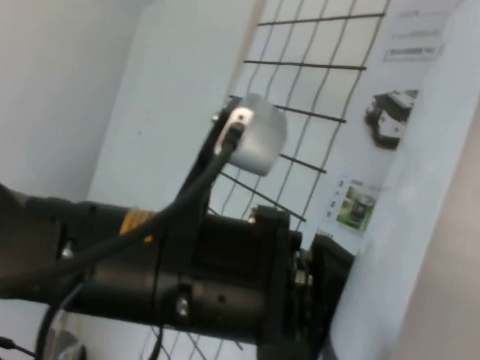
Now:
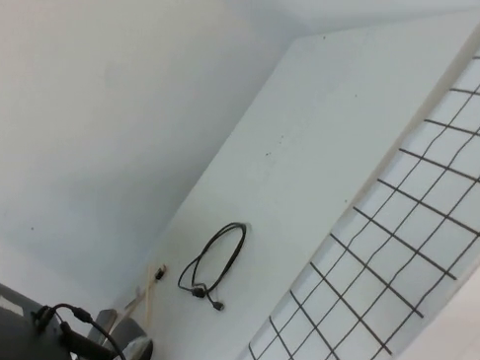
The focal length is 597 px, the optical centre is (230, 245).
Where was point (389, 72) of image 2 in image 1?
[216, 27]
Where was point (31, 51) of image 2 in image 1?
out of view
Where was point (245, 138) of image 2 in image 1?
[123, 125]
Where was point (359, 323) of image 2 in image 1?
hidden
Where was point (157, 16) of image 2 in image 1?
[4, 28]
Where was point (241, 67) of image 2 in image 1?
[105, 56]
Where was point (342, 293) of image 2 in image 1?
hidden
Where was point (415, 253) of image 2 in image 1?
[257, 197]
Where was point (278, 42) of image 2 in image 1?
[133, 22]
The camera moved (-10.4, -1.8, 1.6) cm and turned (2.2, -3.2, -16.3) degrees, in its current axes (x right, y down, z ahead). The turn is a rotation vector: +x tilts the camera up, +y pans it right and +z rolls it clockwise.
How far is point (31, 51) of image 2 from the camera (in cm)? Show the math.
Match in image 1: out of view, so can't triangulate
Estimated depth ≈ 123.8 cm
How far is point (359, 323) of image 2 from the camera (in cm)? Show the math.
Match in image 1: hidden, so can't triangulate
Estimated depth ≈ 57.3 cm
